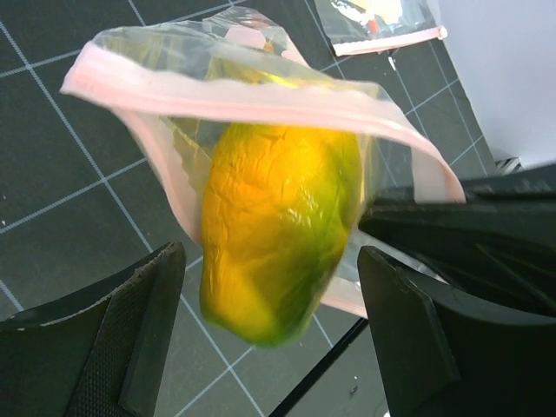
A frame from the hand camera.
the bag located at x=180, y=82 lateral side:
Left
